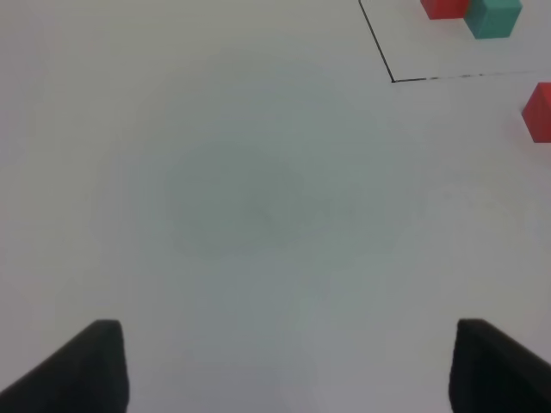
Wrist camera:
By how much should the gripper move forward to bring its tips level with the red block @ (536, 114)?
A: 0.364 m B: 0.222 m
A
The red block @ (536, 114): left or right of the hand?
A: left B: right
B
